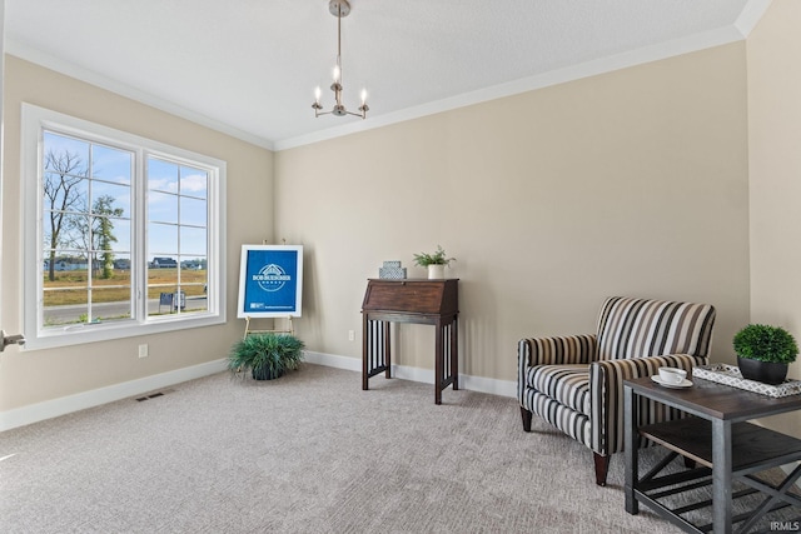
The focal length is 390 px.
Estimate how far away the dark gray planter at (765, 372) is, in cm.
174.0
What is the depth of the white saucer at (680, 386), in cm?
182.7
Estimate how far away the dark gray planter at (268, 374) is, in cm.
387.1
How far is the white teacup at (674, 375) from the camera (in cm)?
184.0
